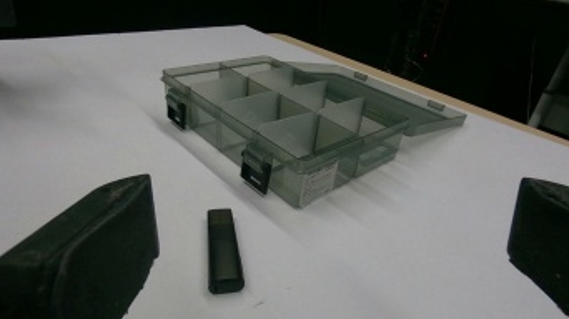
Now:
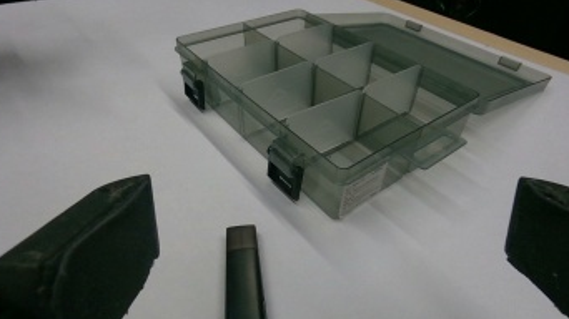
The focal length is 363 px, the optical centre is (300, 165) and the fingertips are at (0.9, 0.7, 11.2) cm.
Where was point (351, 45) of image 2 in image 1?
[309, 82]
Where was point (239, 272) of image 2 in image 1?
[219, 238]
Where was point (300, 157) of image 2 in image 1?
[269, 155]
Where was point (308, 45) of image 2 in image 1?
[274, 81]
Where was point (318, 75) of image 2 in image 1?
[282, 102]
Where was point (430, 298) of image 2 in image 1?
[372, 261]
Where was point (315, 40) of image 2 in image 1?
[279, 78]
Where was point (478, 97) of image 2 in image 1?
[407, 120]
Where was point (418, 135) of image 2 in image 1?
[361, 142]
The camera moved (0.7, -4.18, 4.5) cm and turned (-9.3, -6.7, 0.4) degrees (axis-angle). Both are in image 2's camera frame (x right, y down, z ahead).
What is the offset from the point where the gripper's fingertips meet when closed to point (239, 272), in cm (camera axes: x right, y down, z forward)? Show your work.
Match in image 1: (219, 238)
Lens distortion: small
Corrected for the turn = (219, 238) rotated by (9.3, 6.7, -0.4) degrees = (264, 178)
Disparity in y = 178 − 272 = -94 px
Pixels from centre = 178 − 165 = 13 px
Depth = (focal length × move down − pixels from centre × move ahead) / disparity = (363 × (-4.18) − 13 × 4.5) / (-94) = (-1517.34 − 58.5) / (-94) = -1575.84 / (-94) = 16.8 cm
Right of the camera = (x − centre x) × depth / focal length = (239 − 300) × 16.8 / 363 = -2.8 cm
Down from the camera = (y − centre y) × depth / focal length = (272 − 165) × 16.8 / 363 = 5.0 cm
From the fingertips = (right, down, depth) − fingertips = (-2.8, 5.0, 16.8) − (0.9, 0.7, 11.2) = (-3.7, 4.3, 5.6) cm
Is that point where the fingertips would close? no
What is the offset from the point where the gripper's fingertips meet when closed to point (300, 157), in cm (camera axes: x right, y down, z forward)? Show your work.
Match in image 1: (269, 155)
Lens distortion: small
Corrected for the turn = (269, 155) rotated by (9.3, 6.7, -0.4) degrees = (311, 95)
Disparity in y = 95 − 157 = -62 px
Pixels from centre = 95 − 165 = -70 px
Depth = (focal length × move down − pixels from centre × move ahead) / disparity = (363 × (-4.18) − (-70) × 4.5) / (-62) = (-1517.34 − (-315)) / (-62) = -1202.34 / (-62) = 19.4 cm
Right of the camera = (x − centre x) × depth / focal length = (300 − 300) × 19.4 / 363 = 0.0 cm
Down from the camera = (y − centre y) × depth / focal length = (157 − 165) × 19.4 / 363 = -0.4 cm
From the fingertips = (right, down, depth) − fingertips = (0.0, -0.4, 19.4) − (0.9, 0.7, 11.2) = (-0.9, -1.1, 8.2) cm
Is that point where the fingertips would close? no
